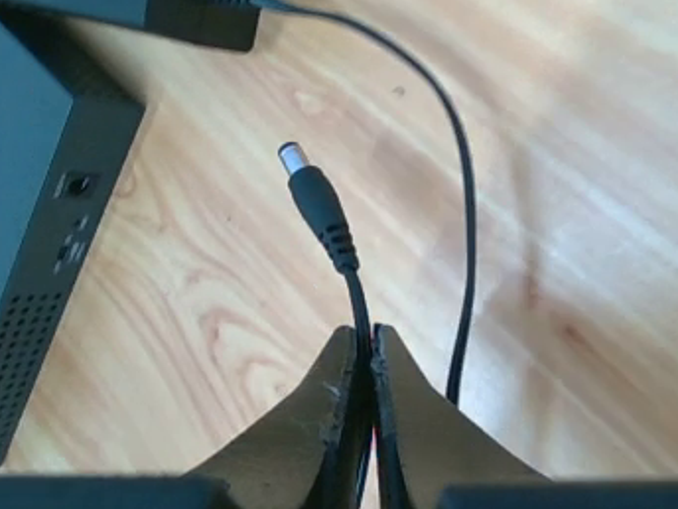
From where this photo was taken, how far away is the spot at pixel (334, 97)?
From the lens, the spot at pixel (334, 97) is about 19.2 centimetres away.
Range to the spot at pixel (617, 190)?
Measured from the camera, the spot at pixel (617, 190) is 14.8 centimetres away.
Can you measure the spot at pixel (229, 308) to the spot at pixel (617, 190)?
As the crow flies, the spot at pixel (229, 308) to the spot at pixel (617, 190) is 11.3 centimetres.
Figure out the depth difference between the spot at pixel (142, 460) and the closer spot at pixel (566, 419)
Along the optical axis, the spot at pixel (142, 460) is offset behind the spot at pixel (566, 419) by 8.7 centimetres.
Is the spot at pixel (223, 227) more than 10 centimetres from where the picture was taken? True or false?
True.
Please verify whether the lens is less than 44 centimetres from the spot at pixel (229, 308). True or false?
True.
